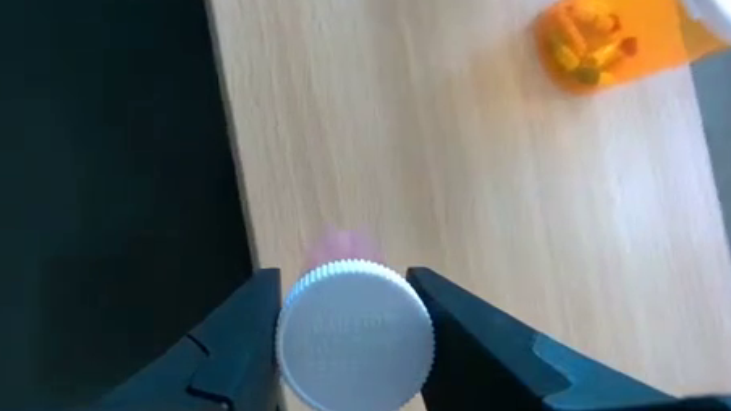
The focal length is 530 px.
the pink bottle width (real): 27 mm
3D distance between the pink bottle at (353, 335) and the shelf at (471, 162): 122 mm
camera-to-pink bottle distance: 89 mm
